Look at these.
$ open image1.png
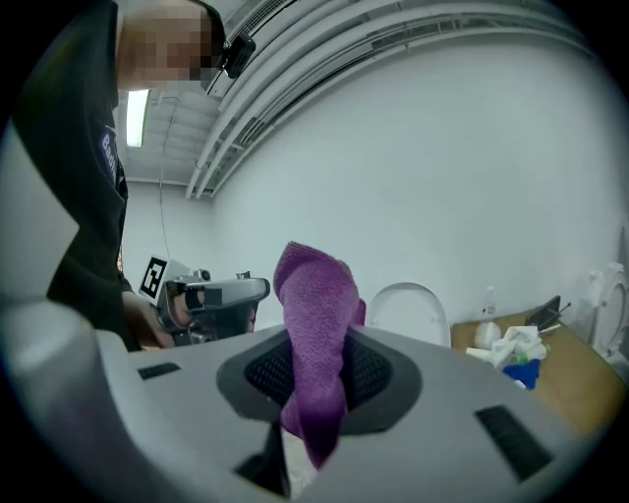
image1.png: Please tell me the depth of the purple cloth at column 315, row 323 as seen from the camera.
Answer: 8.3 centimeters.
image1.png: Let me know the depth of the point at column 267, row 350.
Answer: 6.5 centimeters.
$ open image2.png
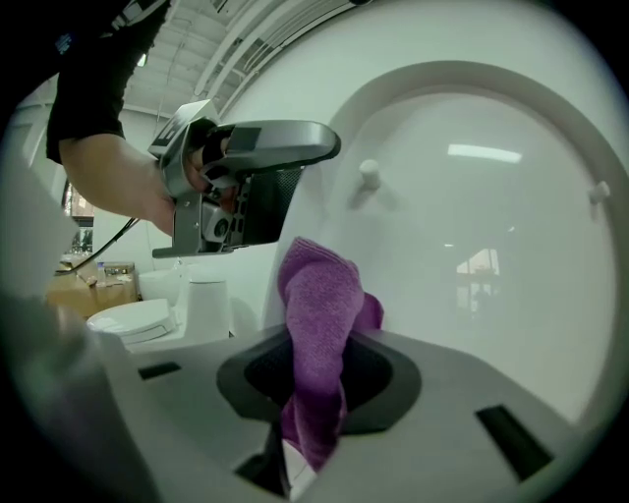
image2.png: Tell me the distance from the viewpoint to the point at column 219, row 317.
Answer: 55.7 centimeters.
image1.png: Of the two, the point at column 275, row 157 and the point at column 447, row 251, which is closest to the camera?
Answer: The point at column 447, row 251.
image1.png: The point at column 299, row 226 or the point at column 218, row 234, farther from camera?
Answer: The point at column 218, row 234.
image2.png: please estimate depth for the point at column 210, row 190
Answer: 10.9 centimeters.
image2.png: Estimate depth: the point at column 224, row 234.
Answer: 12.1 centimeters.
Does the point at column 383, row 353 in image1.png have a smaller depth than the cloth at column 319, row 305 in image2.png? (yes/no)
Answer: Yes.
